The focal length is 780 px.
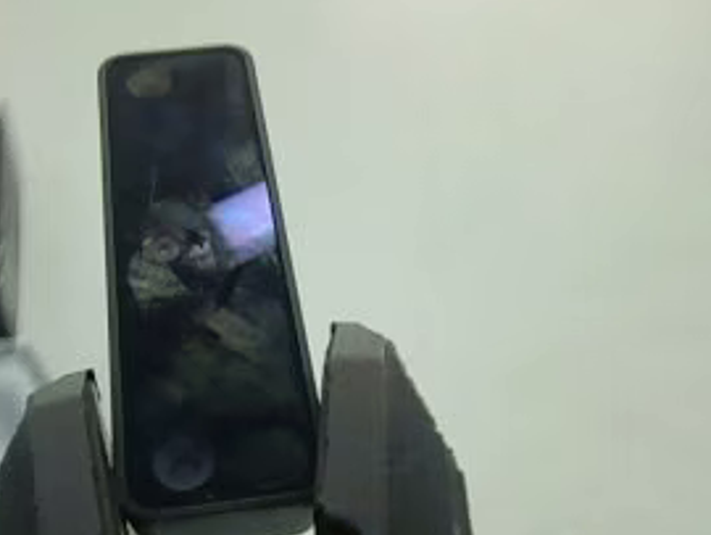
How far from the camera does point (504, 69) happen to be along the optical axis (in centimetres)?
45.2

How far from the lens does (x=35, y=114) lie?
1.197 ft

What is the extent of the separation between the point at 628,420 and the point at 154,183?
19.3 centimetres

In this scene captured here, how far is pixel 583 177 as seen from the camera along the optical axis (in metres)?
0.38

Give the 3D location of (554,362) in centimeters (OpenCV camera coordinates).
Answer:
(6.9, 3.4, 28.2)

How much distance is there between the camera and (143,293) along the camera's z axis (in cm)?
11.8

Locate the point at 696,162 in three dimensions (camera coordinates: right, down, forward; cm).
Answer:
(15.6, -4.6, 39.9)

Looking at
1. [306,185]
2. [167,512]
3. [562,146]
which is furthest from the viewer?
[562,146]

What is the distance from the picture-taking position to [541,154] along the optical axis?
0.39 metres

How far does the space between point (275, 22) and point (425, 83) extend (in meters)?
0.10

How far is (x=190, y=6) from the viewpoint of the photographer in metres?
0.47

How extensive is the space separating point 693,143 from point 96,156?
0.28m

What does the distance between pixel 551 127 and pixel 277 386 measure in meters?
0.33

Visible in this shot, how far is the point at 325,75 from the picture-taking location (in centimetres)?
42.7

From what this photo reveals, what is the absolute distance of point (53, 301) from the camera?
0.27m

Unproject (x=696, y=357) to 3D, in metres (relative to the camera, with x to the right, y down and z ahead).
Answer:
(0.120, 0.033, 0.294)

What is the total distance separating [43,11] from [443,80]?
22.5 centimetres

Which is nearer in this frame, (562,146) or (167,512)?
(167,512)

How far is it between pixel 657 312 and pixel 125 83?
0.23 meters

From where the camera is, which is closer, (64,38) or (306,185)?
(306,185)

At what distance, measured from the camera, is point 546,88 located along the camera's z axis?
44.0cm

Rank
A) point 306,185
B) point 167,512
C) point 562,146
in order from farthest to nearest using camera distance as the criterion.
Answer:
point 562,146, point 306,185, point 167,512
